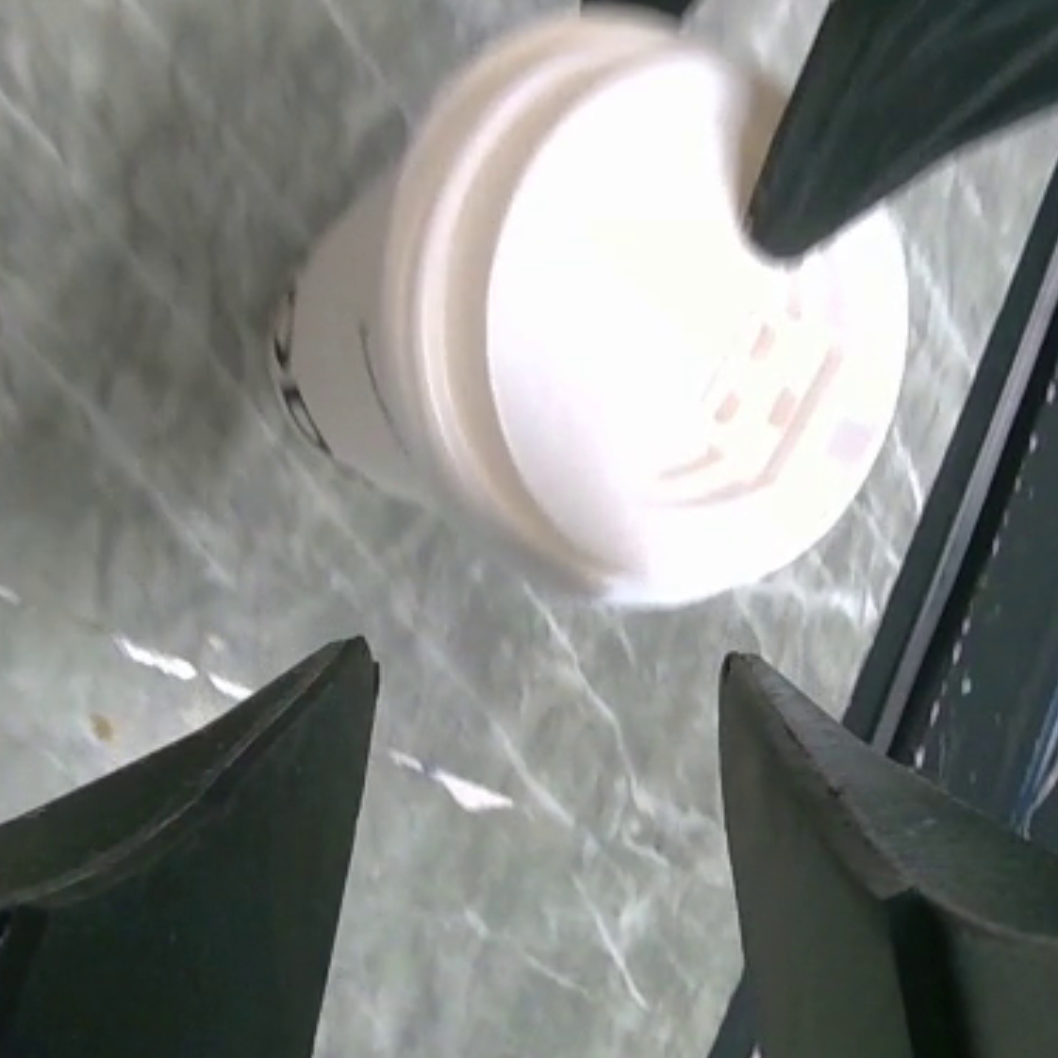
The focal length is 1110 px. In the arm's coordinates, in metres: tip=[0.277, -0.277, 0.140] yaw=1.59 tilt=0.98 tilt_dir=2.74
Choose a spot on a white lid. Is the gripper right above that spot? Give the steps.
White lid: at (694, 394)
Spot straight below the gripper: (282, 609)
Offset right in the picture ≈ 0.027 m
Offset up in the picture ≈ 0.039 m
Picture right, in the arm's axes = (cos(yaw), sin(yaw)) = (cos(1.59), sin(1.59)) = (-0.019, 1.000)
Picture up, in the arm's axes = (-sin(yaw), cos(yaw)) = (-1.000, -0.019)
Move = offset right · picture right + offset up · picture up = 0.027 · (-0.019, 1.000) + 0.039 · (-1.000, -0.019) = (-0.040, 0.026) m
Target = tip + move = (0.277, -0.277) + (-0.040, 0.026) = (0.237, -0.251) m
Length of the move = √((-0.040)² + 0.026²) = 0.048 m
Lined up (within 0.02 m)? 0.048 ≥ 0.02, so no
